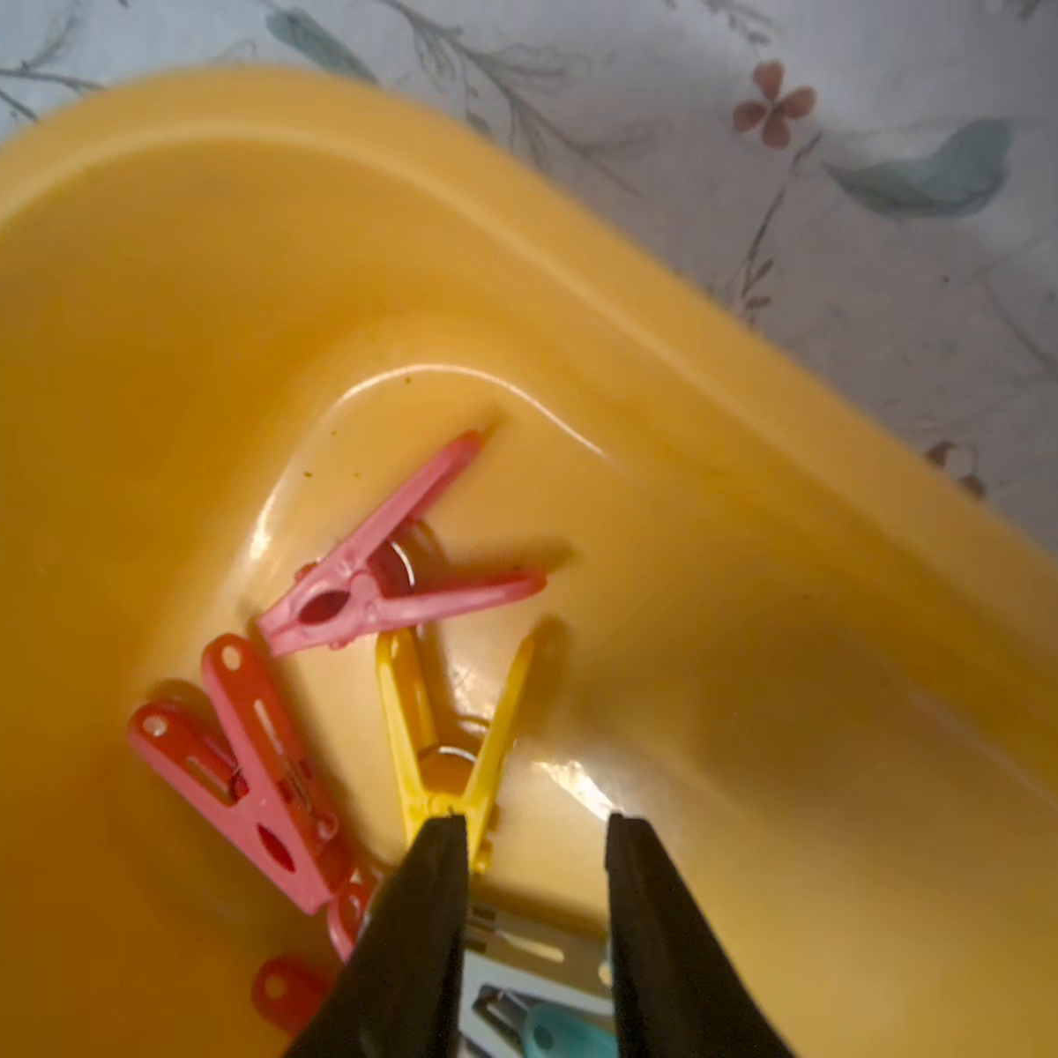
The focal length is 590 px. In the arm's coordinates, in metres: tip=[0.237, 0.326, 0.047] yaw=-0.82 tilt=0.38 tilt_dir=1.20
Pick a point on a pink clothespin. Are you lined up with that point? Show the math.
Pink clothespin: at (386, 593)
Going straight down, the gripper lands at: (560, 765)
Gap right in the image ≈ -0.032 m
Gap up in the image ≈ 0.035 m
Image right, in the arm's axes = (cos(yaw), sin(yaw)) = (cos(-0.82), sin(-0.82)) = (0.682, -0.731)
Image up, in the arm's axes = (-sin(yaw), cos(yaw)) = (0.731, 0.682)
Move = gap right × image right + gap up × image up = -0.032 × (0.682, -0.731) + 0.035 × (0.731, 0.682) = (0.004, 0.047) m
Goal = tip + move = (0.237, 0.326) + (0.004, 0.047) = (0.241, 0.373) m
Length of the move = √(0.004² + 0.047²) = 0.047 m
Lined up (within 0.02 m)? 0.047 ≥ 0.02, so no
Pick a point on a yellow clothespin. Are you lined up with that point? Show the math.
Yellow clothespin: at (495, 756)
Going straight down, the gripper lands at: (560, 765)
Gap right in the image ≈ -0.012 m
Gap up in the image ≈ 0.007 m
Image right, in the arm's axes = (cos(yaw), sin(yaw)) = (cos(-0.82), sin(-0.82)) = (0.682, -0.731)
Image up, in the arm's axes = (-sin(yaw), cos(yaw)) = (0.731, 0.682)
Move = gap right × image right + gap up × image up = -0.012 × (0.682, -0.731) + 0.007 × (0.731, 0.682) = (-0.003, 0.014) m
Goal = tip + move = (0.237, 0.326) + (-0.003, 0.014) = (0.234, 0.340) m
Length of the move = √((-0.003)² + 0.014²) = 0.014 m
Lined up (within 0.02 m)? 0.014 < 0.02, so yes
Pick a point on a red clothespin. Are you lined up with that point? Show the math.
Red clothespin: at (245, 778)
Going straight down, the gripper lands at: (560, 765)
Gap right in the image ≈ -0.064 m
Gap up in the image ≈ -0.003 m
Image right, in the arm's axes = (cos(yaw), sin(yaw)) = (cos(-0.82), sin(-0.82)) = (0.682, -0.731)
Image up, in the arm's axes = (-sin(yaw), cos(yaw)) = (0.731, 0.682)
Move = gap right × image right + gap up × image up = -0.064 × (0.682, -0.731) + (-0.003) × (0.731, 0.682) = (-0.046, 0.045) m
Goal = tip + move = (0.237, 0.326) + (-0.046, 0.045) = (0.191, 0.371) m
Length of the move = √((-0.046)² + 0.045²) = 0.064 m
Lined up (within 0.02 m)? 0.064 ≥ 0.02, so no
